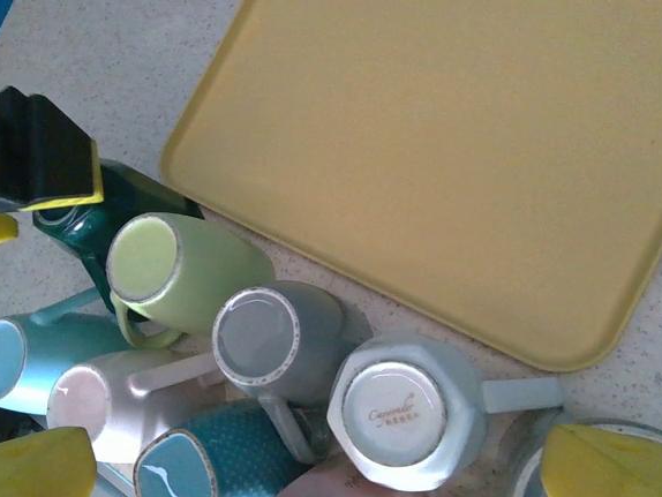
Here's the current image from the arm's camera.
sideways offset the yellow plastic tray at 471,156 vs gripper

Right 0.110 m.

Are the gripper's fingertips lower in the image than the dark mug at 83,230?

Yes.

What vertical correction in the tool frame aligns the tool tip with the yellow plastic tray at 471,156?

Up 0.012 m.

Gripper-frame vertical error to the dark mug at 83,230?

Down 0.030 m.

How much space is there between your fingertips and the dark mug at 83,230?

0.266 m.

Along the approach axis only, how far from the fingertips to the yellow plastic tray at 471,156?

0.253 m.

